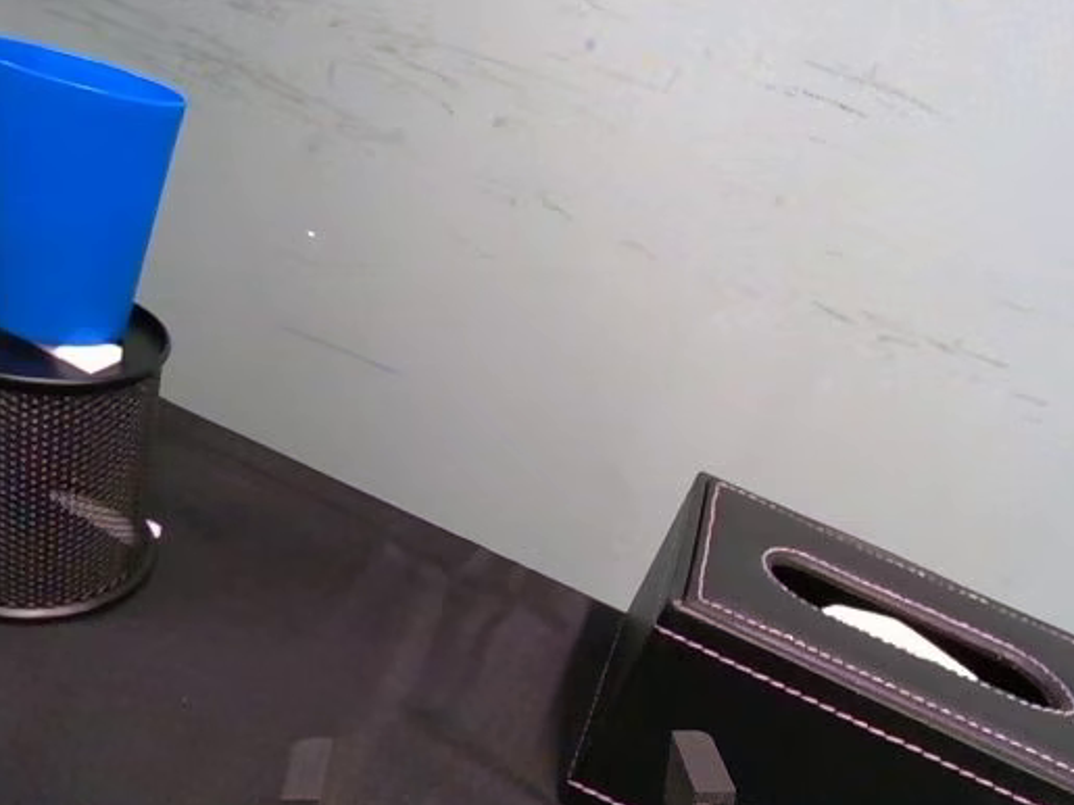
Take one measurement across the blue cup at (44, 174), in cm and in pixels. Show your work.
True size ≈ 9.2 cm
Edge pixels: (5, 327), (76, 57)
Size in pixels = √((76 - 5)² + (327 - 57)²) = 279 px
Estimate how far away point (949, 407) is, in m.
0.613
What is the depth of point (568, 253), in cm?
65.6
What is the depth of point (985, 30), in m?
0.524
